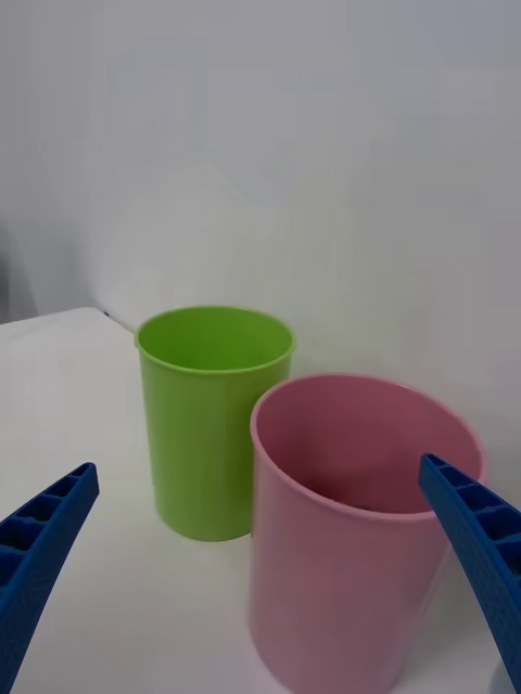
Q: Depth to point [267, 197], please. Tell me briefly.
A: In camera coordinates, point [267, 197] has a depth of 0.554 metres.
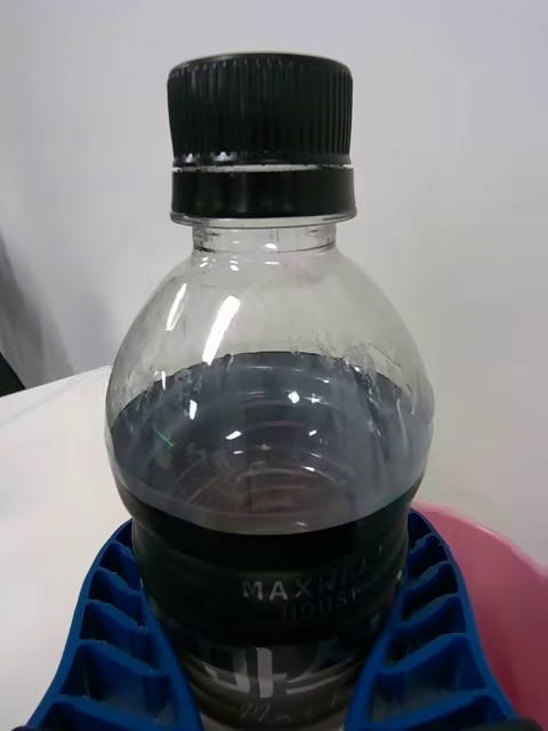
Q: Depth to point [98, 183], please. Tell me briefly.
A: In camera coordinates, point [98, 183] has a depth of 0.862 metres.
